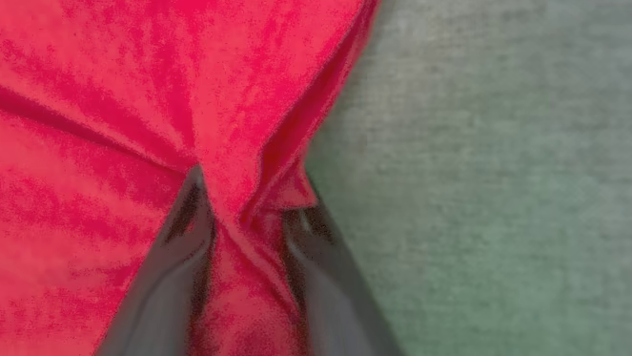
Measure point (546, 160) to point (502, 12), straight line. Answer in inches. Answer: Roughly 1.0 inches.
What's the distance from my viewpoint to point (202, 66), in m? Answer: The depth is 0.087 meters.
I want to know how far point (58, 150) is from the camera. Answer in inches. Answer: Depth: 3.9 inches.
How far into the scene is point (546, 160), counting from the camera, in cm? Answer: Roughly 8.7 centimeters from the viewpoint.
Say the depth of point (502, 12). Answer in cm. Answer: 8.2 centimeters.
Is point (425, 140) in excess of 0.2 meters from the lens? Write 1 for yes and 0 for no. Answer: 0
